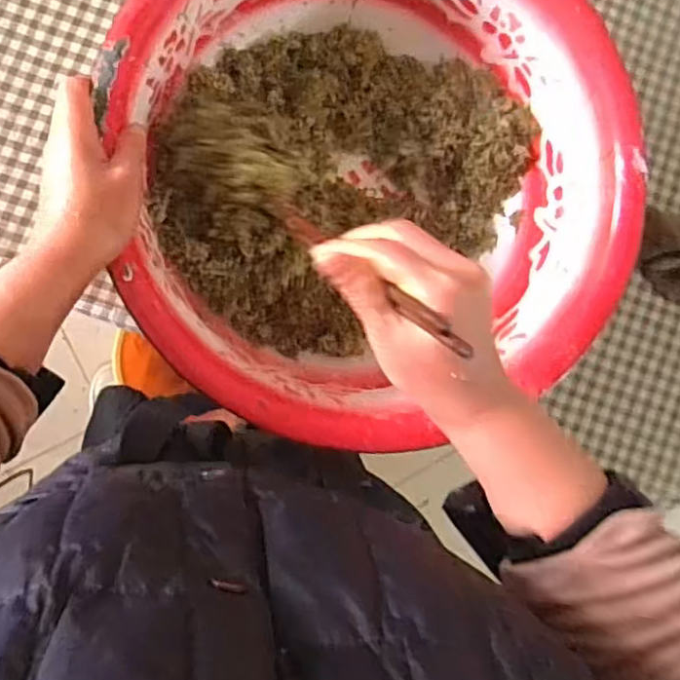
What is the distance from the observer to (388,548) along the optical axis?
30.4cm

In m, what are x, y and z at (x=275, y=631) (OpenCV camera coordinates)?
(-0.024, 0.101, 0.239)

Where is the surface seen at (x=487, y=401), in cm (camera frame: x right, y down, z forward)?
(7.4, 2.9, 35.1)

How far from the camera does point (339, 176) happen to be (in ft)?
1.817

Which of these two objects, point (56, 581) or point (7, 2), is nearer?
point (56, 581)

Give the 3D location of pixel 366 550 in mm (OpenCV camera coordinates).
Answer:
(10, 90, 298)

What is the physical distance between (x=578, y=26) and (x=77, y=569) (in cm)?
47.9

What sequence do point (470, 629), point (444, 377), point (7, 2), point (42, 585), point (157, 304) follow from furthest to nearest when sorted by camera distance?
point (7, 2) > point (157, 304) > point (444, 377) > point (470, 629) > point (42, 585)

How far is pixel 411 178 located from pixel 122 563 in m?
0.407

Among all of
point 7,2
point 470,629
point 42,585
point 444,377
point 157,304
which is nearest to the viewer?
point 42,585

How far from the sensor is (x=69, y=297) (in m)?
0.365

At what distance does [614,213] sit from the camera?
19.58 inches

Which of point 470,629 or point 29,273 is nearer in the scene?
point 470,629

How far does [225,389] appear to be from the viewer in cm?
43.4

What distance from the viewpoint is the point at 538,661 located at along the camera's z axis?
252mm

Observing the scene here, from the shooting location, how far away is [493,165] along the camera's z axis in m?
0.554

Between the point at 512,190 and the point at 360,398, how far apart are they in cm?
23.4

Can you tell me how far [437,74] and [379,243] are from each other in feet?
0.909

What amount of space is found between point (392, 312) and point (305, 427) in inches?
5.24

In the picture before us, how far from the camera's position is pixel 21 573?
22.6 centimetres

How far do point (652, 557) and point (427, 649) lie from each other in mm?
147

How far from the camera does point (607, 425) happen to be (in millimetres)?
645
